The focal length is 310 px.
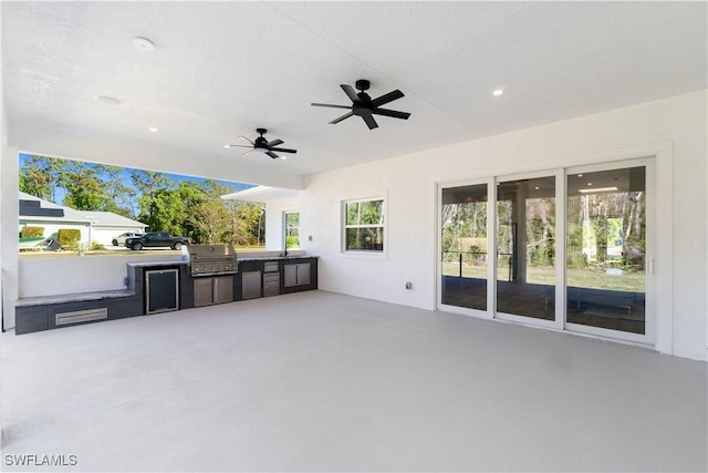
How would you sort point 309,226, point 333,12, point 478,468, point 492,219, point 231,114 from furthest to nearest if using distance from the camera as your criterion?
point 309,226 → point 492,219 → point 231,114 → point 333,12 → point 478,468

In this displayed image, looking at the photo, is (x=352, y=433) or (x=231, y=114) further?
(x=231, y=114)

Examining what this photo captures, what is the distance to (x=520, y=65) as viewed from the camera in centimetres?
283

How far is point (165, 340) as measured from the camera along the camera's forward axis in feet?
12.6

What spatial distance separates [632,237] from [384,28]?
3.89 metres

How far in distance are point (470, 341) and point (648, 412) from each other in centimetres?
172

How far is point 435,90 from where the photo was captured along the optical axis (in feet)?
10.9

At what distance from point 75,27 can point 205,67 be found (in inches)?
35.1

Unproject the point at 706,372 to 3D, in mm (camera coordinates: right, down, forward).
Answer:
(3394, 1311, 2992)

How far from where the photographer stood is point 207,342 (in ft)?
12.4

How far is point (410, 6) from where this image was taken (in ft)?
6.91

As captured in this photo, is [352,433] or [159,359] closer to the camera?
[352,433]

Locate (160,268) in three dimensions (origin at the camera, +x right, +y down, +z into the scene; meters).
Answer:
(-3.35, 0.56, 5.40)

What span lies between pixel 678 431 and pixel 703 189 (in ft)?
8.73

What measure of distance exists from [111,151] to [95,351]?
336 cm

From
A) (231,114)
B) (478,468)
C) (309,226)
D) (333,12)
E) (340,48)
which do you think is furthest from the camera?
(309,226)

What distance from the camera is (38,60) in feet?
9.00

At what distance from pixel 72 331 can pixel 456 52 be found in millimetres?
5652

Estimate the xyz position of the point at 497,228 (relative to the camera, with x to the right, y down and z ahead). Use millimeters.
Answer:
(2257, -122, 4895)

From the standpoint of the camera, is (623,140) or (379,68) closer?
(379,68)

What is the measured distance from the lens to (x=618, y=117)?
375 centimetres

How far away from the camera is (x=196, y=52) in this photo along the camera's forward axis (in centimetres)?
263

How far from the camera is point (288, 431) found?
2.03 meters
